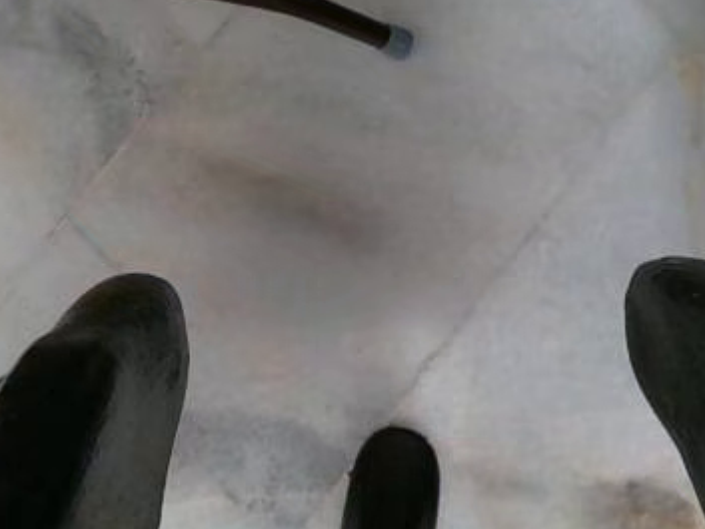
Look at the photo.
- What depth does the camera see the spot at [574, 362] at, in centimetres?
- It's about 65.2 cm away.
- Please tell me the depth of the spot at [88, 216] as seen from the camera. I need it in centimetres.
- Somewhere near 68.3 cm.
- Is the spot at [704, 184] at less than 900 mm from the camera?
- Yes.
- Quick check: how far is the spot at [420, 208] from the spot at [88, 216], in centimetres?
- Just about 28.3 cm.
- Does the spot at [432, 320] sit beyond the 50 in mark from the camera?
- No.
